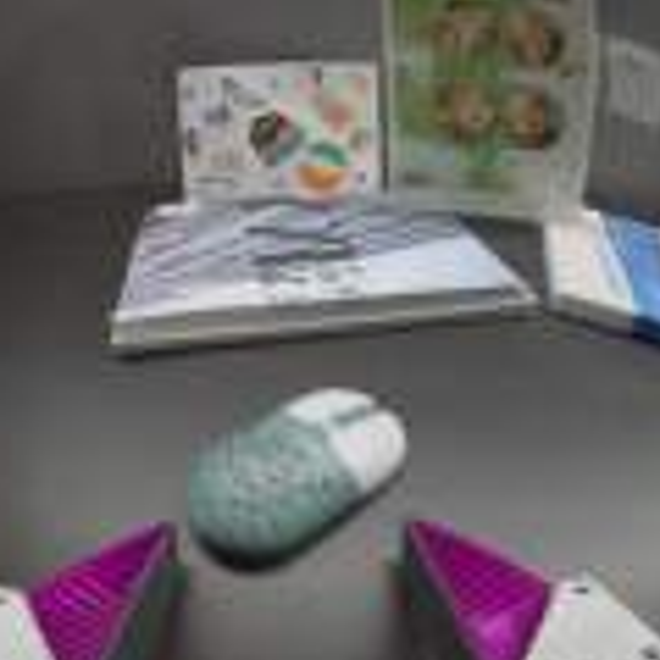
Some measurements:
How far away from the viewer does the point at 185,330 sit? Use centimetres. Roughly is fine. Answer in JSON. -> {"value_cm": 30}
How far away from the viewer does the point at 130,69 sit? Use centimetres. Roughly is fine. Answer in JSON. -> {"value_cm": 48}
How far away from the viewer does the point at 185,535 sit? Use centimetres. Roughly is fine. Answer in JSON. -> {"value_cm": 19}
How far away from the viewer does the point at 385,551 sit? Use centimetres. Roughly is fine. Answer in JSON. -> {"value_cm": 19}
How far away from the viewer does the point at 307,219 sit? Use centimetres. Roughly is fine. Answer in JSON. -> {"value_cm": 44}
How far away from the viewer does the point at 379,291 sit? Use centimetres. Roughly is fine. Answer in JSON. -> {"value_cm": 33}
